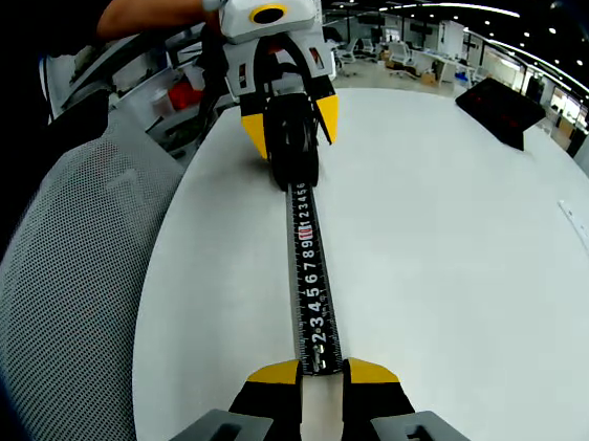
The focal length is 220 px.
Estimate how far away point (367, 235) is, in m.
0.18
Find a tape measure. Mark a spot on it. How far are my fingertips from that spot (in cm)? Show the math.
Where the fingertips would meet: pixel (330, 351), depth ~ 12.5 cm
Tape measure: pixel (319, 348), depth ~ 12.0 cm
Forward = object depth - fingertip depth = 12.0 - 12.5 = -0.5 cm
Right of the fingertips ~ -0.7 cm
Down from the fingertips ~ -0.5 cm
Distance = sqrt(forward**2 + right**2 + down**2) = sqrt((-0.5)**2 + (-0.7)**2 + (-0.5)**2) = 1.0 cm
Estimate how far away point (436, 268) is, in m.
0.16
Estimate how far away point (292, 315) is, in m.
0.15
